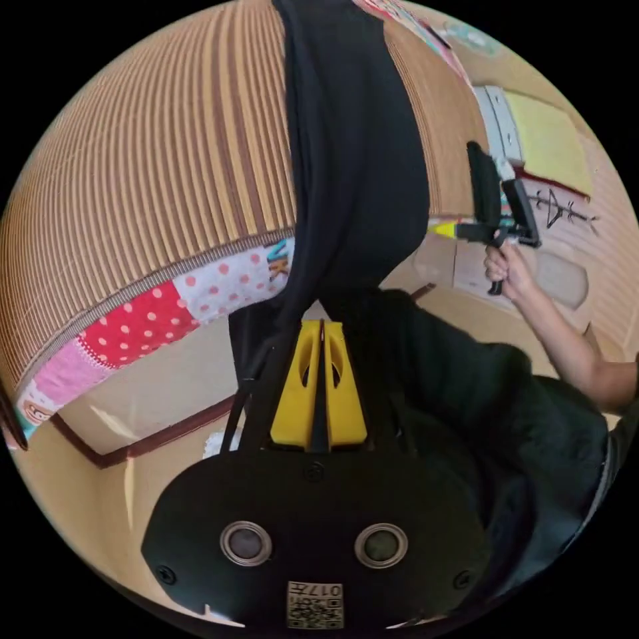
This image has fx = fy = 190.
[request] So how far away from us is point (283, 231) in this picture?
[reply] Its depth is about 19.2 centimeters.
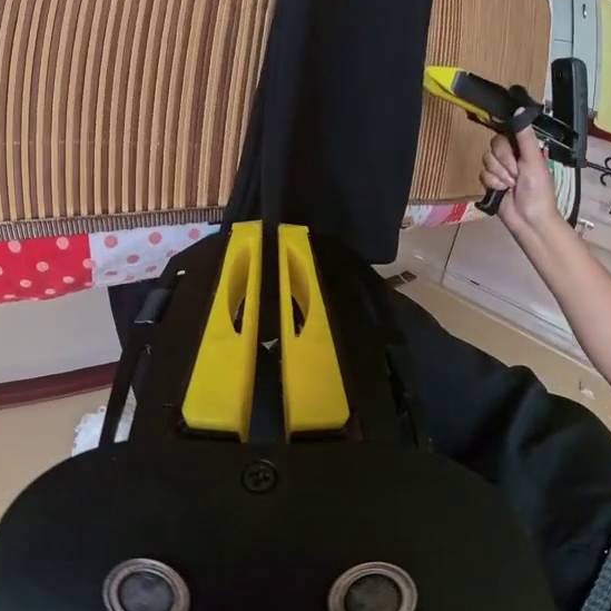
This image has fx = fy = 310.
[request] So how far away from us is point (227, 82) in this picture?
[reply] Its depth is about 19.6 centimeters.
